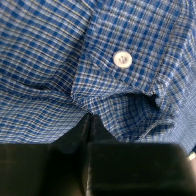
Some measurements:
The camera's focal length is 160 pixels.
Query: Does the white button at pixel (122, 60) fit in 2 inches of space side to side?
Options: Yes | No
Result: Yes
Query: Range to the white button at pixel (122, 60)?
Options: 5.1 inches | 2.9 inches
Result: 5.1 inches
